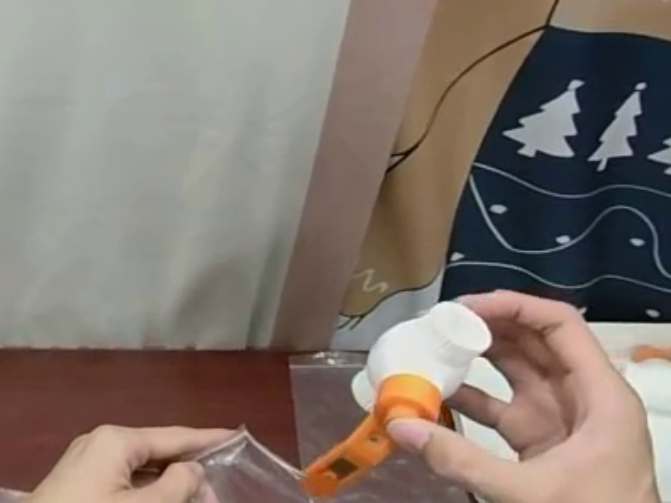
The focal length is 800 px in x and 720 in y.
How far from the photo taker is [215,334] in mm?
727

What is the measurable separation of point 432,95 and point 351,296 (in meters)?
0.216

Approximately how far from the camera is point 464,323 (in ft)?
1.269

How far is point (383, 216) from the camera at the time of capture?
64.7 cm

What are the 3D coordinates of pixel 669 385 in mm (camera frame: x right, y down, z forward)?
(253, 115, 700)

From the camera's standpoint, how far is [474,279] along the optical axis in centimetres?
73.3

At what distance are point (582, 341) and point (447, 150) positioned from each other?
26.8cm

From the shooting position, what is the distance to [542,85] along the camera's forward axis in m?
0.582

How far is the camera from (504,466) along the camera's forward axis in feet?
1.146

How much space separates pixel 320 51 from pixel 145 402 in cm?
36.5

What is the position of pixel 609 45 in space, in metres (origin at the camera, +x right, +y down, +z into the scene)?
(0.177, -0.152, 0.574)

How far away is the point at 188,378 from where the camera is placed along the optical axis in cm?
71.2

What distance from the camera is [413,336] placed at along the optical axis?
387 millimetres

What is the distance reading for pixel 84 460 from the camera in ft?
1.266

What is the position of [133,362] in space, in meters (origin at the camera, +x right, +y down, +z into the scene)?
(-0.183, 0.113, 0.715)
